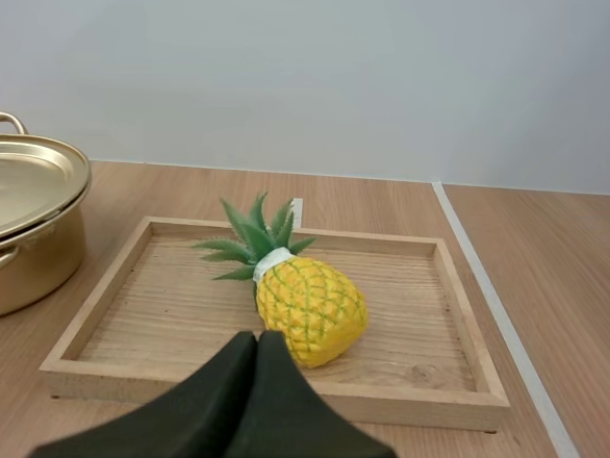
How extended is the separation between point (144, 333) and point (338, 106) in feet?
0.998

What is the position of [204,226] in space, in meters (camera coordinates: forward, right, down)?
(0.344, -0.085, -0.002)

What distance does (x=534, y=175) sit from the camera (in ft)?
1.562

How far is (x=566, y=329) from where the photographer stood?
298 millimetres

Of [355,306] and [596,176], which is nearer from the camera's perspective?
[355,306]

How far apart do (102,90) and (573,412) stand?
507 mm

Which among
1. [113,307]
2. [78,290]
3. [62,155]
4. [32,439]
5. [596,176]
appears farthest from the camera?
[596,176]

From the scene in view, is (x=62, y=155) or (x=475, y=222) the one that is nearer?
(x=62, y=155)

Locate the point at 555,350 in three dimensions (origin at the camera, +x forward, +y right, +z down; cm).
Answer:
(28.1, 17.7, 8.6)

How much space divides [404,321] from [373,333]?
0.089 ft

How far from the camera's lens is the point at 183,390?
7.6cm

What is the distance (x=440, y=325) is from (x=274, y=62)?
30.2 cm

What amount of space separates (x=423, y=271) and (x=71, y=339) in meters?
0.258

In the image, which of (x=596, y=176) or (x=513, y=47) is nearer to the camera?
(x=513, y=47)

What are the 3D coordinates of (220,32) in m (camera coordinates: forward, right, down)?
(0.403, -0.084, -0.195)

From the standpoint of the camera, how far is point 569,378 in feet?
0.859

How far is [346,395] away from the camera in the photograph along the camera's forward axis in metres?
0.218

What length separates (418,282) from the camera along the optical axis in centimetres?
32.1

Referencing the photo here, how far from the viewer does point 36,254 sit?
0.875ft

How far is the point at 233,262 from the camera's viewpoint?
329mm

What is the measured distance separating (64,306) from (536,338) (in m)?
0.345

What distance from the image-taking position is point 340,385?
0.730ft

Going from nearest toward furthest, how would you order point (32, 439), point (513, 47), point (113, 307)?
1. point (32, 439)
2. point (113, 307)
3. point (513, 47)
